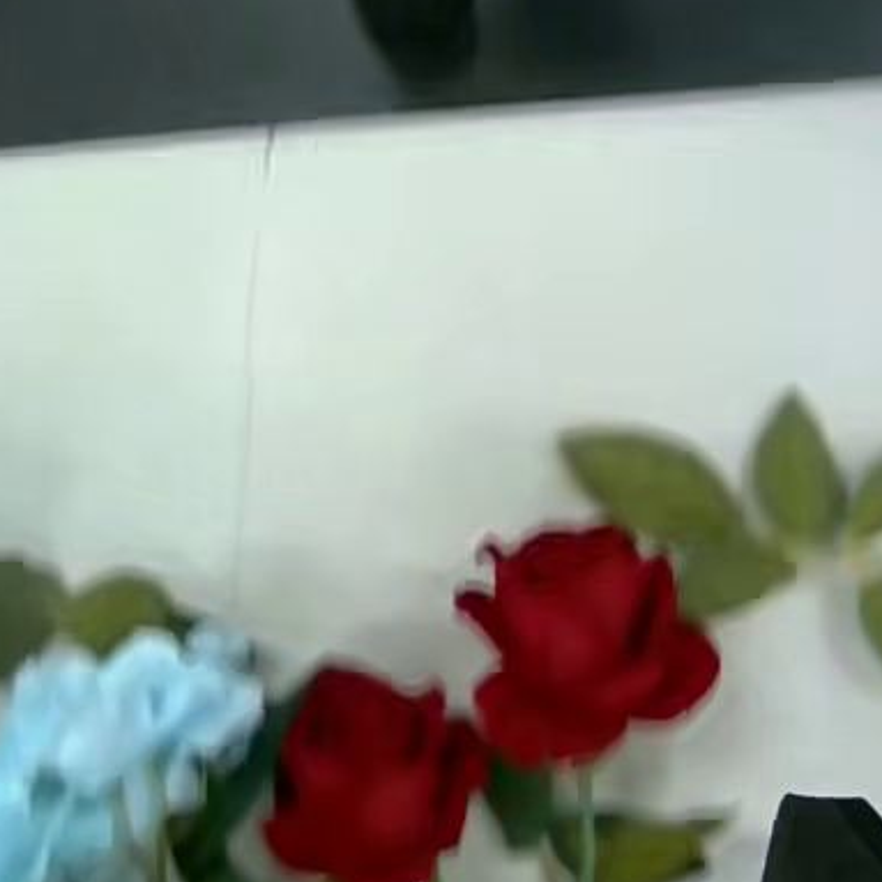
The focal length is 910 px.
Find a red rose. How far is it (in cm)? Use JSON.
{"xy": [579, 641], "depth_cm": 30.8}
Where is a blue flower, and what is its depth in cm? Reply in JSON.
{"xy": [79, 774], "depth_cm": 33.4}
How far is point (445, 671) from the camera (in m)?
0.385
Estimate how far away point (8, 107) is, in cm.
140.4
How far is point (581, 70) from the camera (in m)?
1.162
